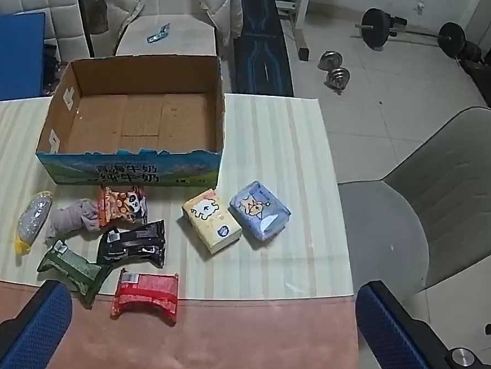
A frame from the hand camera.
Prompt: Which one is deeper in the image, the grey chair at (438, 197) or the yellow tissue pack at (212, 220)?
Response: The grey chair.

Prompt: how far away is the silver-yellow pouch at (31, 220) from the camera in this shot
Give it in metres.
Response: Approx. 0.570 m.

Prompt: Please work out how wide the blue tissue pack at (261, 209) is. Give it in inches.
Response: Approx. 4.1 in.

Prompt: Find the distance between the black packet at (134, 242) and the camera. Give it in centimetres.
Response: Approx. 56.7 cm.

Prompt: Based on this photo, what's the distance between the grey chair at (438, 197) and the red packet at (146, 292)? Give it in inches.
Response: Approx. 34.0 in.

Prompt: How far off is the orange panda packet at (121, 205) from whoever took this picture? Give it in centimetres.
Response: Approx. 58.2 cm.

